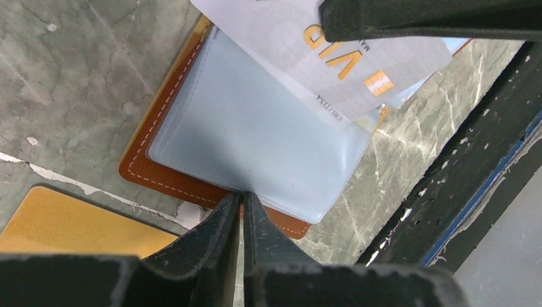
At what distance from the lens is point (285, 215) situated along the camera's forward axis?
0.542 ft

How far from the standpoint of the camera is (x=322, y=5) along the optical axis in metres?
0.11

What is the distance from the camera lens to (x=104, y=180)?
12.2cm

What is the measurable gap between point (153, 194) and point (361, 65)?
0.10 meters

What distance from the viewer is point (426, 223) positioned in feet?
0.81

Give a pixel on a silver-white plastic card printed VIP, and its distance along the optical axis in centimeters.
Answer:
[292,31], 12.0 centimeters

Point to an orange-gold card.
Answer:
[72, 224]

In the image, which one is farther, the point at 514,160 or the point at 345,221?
the point at 514,160

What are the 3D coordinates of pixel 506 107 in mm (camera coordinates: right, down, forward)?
(158, -30, 233)

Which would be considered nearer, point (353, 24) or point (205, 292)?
point (205, 292)

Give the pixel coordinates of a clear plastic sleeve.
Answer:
(253, 133)

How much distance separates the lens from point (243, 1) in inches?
4.39

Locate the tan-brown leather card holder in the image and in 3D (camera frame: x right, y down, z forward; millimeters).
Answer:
[154, 125], at (-42, -10, 121)

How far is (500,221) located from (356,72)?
25.0 centimetres

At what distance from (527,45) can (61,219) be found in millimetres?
271

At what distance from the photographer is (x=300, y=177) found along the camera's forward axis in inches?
5.95

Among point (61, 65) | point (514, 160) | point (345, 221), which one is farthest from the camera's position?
point (514, 160)

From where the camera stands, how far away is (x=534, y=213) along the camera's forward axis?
0.33 meters

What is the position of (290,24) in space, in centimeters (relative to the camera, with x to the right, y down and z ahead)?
(0.7, -4.4, 11.8)

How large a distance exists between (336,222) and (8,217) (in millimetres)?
156

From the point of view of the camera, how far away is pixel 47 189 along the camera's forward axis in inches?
4.42
